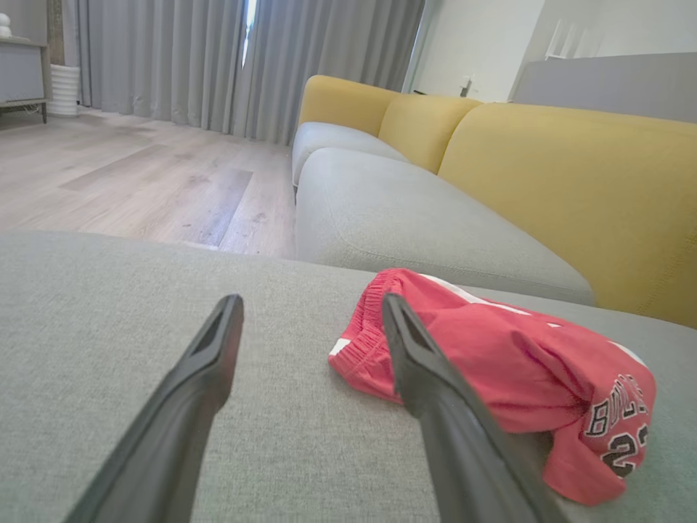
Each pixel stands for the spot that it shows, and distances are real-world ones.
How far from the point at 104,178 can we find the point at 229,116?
205.7 cm

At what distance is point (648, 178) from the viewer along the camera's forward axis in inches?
29.45

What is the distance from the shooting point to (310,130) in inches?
83.54

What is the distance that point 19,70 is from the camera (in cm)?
185.8

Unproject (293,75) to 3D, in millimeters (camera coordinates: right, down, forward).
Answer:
(-508, -1715, 3286)

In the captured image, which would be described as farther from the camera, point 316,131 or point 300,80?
point 300,80

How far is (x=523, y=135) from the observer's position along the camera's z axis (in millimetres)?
1158

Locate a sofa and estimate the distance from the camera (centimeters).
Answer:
(571, 166), 94.1 centimeters

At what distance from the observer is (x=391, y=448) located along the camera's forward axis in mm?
208

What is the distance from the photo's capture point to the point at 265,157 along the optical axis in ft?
9.00

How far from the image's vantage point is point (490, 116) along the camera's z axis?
1.39m

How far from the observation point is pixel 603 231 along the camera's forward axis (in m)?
0.81

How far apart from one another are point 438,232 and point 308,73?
10.227 ft

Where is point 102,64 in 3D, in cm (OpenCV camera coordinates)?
(-218.5, -177.2, 295.6)

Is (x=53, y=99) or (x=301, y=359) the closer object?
(x=301, y=359)

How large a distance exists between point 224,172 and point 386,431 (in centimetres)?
212.7

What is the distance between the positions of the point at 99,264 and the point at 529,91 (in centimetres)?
190.4

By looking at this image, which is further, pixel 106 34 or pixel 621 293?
pixel 106 34
